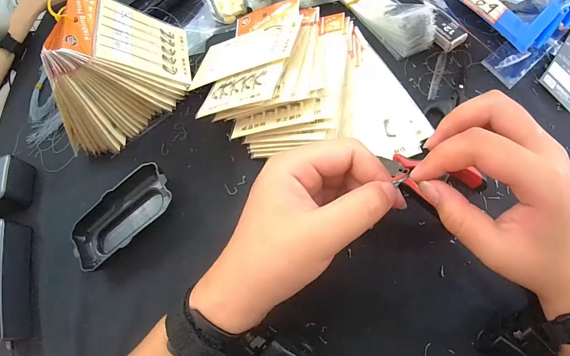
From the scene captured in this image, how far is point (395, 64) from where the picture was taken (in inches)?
11.90

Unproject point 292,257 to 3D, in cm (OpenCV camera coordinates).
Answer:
(0.4, 4.0, 17.0)

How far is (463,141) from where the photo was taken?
0.514ft

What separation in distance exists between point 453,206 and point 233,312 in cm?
13.4

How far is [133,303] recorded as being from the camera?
10.17 inches

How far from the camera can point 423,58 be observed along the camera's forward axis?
0.302 m

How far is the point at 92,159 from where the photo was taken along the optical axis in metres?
0.318

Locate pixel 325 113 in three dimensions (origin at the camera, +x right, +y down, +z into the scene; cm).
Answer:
(3.0, -4.8, 24.8)

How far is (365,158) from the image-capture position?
19.2cm

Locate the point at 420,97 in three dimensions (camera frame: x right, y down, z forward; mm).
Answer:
(120, -76, 285)

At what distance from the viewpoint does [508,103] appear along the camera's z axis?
153 mm

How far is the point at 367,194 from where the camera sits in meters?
0.170

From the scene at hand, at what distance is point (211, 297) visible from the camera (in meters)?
0.179

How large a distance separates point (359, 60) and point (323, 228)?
0.597ft
